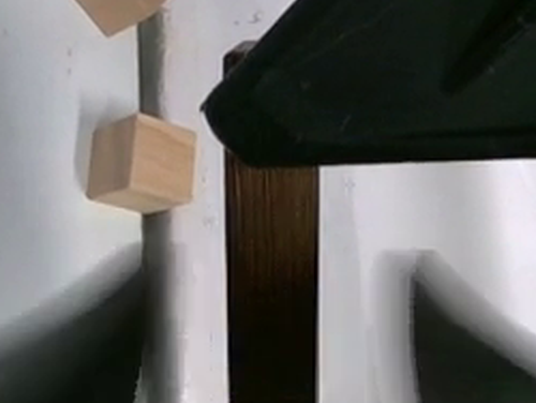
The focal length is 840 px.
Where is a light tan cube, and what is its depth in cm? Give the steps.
Pixel: (144, 155)
Opposite edges: (90, 157), (194, 170)
Size in the image = sqrt((194 - 90)^2 + (170 - 157)^2) = 105 px
Real size ≈ 4.1 cm
Depth = focal length * real size / size in the image = 840 * 4.1 / 105 = 32.8 cm
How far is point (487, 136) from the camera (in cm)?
11.5
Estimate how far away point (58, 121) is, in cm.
32.6
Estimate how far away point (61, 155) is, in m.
0.323
